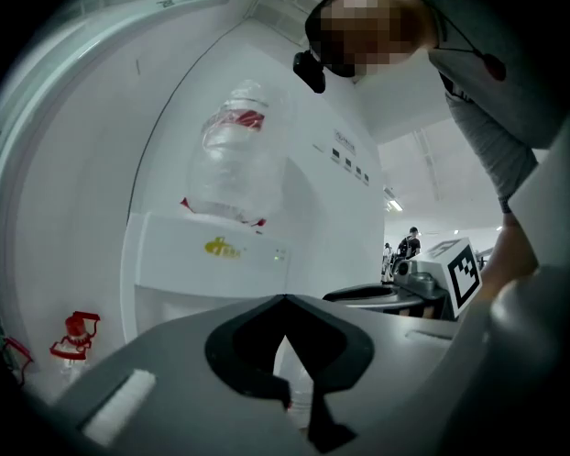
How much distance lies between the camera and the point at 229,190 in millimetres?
273

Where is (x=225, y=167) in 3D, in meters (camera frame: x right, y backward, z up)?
(-0.121, -0.258, 0.124)

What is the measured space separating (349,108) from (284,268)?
1.690 m

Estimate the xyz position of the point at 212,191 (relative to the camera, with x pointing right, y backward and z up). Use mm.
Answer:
(-150, -262, 76)

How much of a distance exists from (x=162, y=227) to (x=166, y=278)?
7.7 centimetres

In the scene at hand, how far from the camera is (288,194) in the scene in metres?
0.608

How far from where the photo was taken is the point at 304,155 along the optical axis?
2.240 feet

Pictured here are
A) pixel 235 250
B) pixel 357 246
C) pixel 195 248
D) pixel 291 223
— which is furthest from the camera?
pixel 357 246

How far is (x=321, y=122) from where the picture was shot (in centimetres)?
79.5

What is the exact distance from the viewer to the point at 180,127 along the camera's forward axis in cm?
34.4

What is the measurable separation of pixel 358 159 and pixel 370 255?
815mm

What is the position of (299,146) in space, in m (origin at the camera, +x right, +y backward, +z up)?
(0.074, -0.666, 0.431)

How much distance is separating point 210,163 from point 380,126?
76.90 inches

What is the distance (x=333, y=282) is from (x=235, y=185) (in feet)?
2.383

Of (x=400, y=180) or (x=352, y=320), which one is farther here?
(x=400, y=180)

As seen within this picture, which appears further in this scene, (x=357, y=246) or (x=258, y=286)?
(x=357, y=246)

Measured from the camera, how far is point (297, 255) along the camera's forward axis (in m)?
0.615

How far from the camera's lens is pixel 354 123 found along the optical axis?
3.567 feet

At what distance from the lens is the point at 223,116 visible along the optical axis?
0.253 m

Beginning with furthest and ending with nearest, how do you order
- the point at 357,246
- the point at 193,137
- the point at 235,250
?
the point at 357,246
the point at 193,137
the point at 235,250

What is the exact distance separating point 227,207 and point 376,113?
6.838 feet

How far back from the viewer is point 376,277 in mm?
1058

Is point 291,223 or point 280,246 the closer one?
point 280,246
